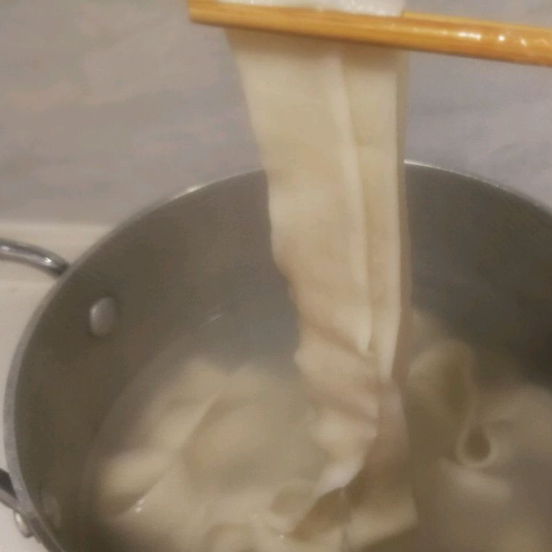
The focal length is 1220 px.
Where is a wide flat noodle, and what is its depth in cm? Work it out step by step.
Position in the image: (343, 254)
Edges: (313, 42), (379, 539)
Apparent size = √((379 - 313)² + (539 - 42)²) = 501 px
True size ≈ 16.1 cm
Depth = focal length × true size / apparent size = 1220 × 16.1 / 501 = 39.2 cm
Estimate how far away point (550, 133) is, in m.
0.487
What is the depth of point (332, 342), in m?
0.416
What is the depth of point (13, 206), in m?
0.523
